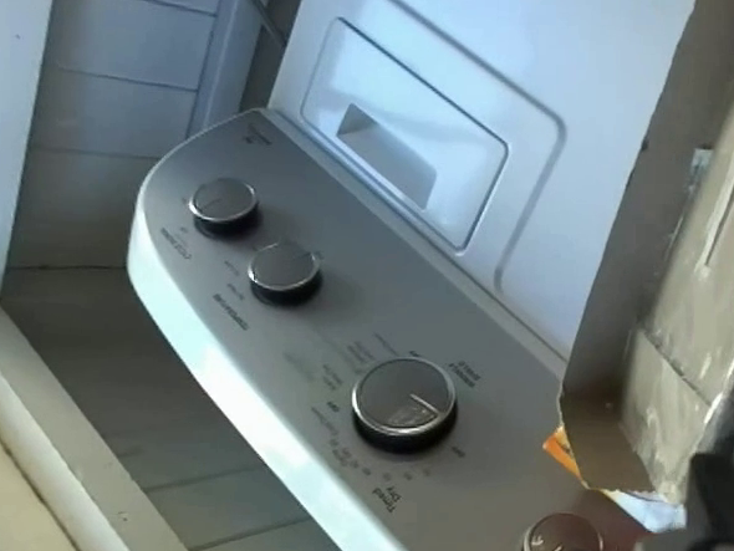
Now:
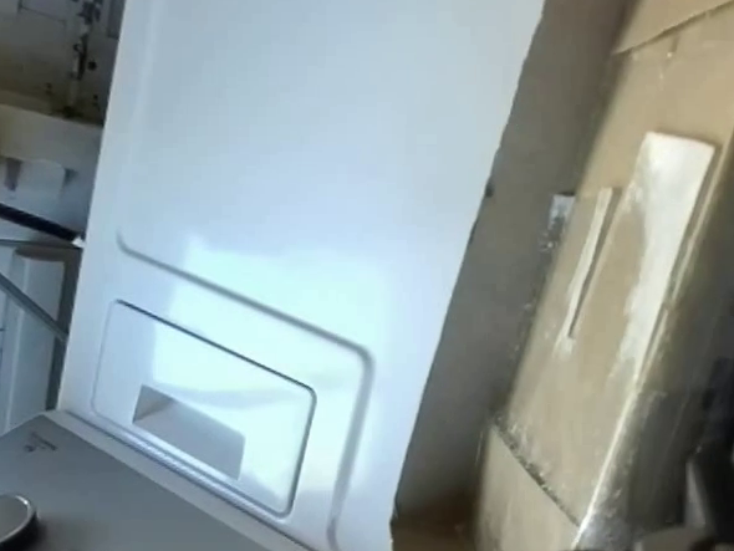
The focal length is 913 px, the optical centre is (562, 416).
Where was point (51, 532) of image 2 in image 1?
[267, 221]
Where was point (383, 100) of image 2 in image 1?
out of view
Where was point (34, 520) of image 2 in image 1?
[256, 207]
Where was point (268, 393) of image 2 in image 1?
[464, 136]
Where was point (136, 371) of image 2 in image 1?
[346, 88]
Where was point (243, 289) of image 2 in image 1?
[459, 34]
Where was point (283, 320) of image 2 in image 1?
[491, 73]
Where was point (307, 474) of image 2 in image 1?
[487, 219]
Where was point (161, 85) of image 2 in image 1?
out of view
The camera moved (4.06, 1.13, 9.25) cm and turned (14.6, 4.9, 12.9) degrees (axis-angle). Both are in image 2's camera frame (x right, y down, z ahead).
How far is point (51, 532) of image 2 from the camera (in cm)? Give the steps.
Match in image 1: (267, 221)
Lens distortion: small
Without the rotation = (267, 221) rotated by (-14.6, -4.9, -12.9) degrees = (172, 533)
Shift in x = 172 - 51 = 121 px
Pixels from centre = 172 - 562 = -390 px
Depth = (focal length * move right - pixels from centre * move ahead) / shift = (913 * 4.06 - (-390) * 9.25) / 121 = (3706.78 - (-3607.5)) / 121 = 7314.28 / 121 = 60.4 cm
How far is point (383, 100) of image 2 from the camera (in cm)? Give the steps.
Match in image 1: out of view, so can't triangulate
Estimated depth ≈ 57.0 cm
